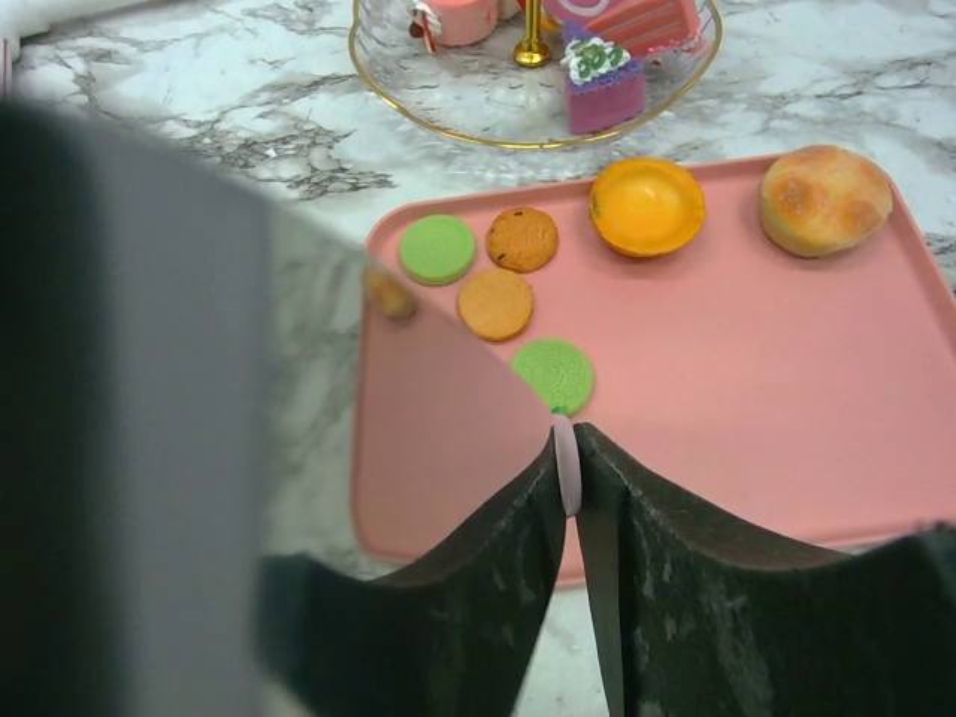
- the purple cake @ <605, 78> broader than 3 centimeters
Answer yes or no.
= Yes
